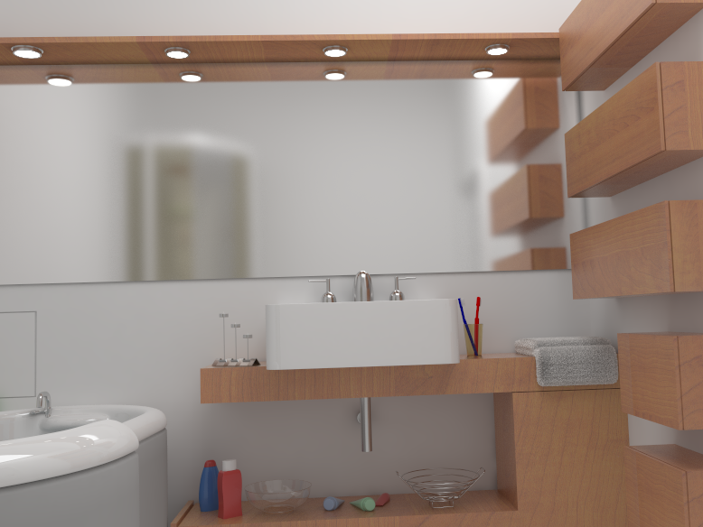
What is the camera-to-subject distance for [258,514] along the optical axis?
294cm

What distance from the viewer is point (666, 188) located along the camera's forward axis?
2.48 m

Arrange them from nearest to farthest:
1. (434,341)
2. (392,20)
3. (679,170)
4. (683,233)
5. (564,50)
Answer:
(683,233), (679,170), (434,341), (564,50), (392,20)

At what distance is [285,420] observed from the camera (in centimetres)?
320

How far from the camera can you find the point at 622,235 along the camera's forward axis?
7.98 feet

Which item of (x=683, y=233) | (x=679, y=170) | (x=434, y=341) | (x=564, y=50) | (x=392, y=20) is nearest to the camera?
(x=683, y=233)

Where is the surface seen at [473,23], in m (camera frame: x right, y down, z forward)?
(0.49, -0.97, 3.19)

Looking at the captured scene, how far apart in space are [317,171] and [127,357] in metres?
1.06

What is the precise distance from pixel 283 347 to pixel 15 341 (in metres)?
1.21

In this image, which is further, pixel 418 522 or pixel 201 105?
pixel 201 105

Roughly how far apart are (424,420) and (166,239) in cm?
126

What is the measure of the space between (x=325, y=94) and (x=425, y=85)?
0.41 metres

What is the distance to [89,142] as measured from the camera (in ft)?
10.7

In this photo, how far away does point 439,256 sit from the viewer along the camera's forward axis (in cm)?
325

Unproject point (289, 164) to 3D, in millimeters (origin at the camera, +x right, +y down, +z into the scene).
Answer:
(-251, -403, 3263)

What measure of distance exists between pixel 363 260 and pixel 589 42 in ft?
3.94

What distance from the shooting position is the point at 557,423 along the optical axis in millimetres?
2871

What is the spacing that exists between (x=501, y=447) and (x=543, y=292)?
65 cm

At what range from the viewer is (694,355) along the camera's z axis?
6.84 ft

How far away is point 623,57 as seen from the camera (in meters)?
2.61

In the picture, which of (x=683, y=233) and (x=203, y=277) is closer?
(x=683, y=233)

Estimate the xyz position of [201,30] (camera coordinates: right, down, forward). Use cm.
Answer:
(-59, -92, 316)
